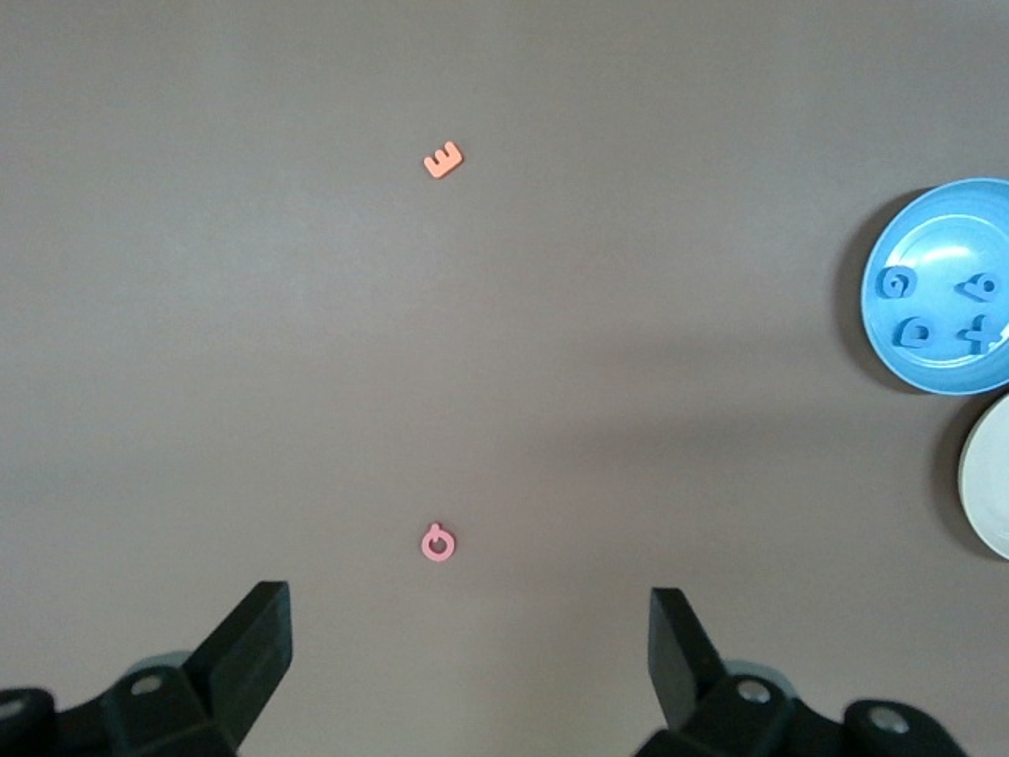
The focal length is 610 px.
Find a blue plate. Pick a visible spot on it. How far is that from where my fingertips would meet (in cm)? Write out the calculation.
Where the fingertips would meet: at (471, 616), depth ≈ 16.4 cm
Blue plate: at (937, 268), depth ≈ 57.9 cm
Ahead = object depth − fingertip depth = 57.9 − 16.4 = 41.5 cm
Right of the fingertips ≈ 41.9 cm
Down from the fingertips ≈ -17.3 cm
Distance = √(ahead² + right² + down²) = √(41.5² + 41.9² + (-17.3)²) = 61.5 cm
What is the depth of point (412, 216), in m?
0.57
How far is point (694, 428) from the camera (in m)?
0.60
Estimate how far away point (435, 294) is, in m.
0.58
